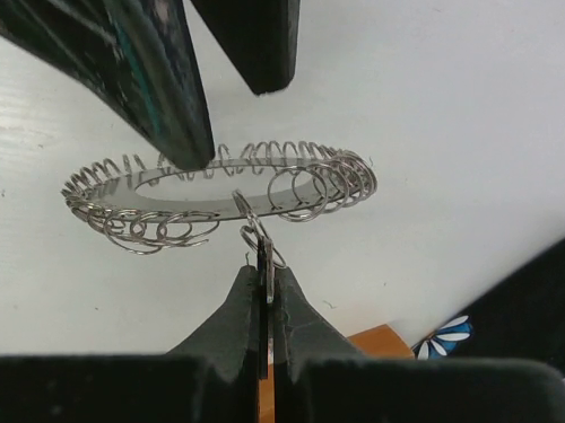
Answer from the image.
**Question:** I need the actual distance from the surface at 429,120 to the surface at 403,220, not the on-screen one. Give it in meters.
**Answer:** 0.090 m

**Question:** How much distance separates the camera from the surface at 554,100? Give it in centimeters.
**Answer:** 40.9 cm

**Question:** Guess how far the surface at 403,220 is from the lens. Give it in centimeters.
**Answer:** 39.9 cm

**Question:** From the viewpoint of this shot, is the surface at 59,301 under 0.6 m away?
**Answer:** yes

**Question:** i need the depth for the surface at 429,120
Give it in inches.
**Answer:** 14.5 in

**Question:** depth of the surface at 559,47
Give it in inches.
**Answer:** 15.3 in

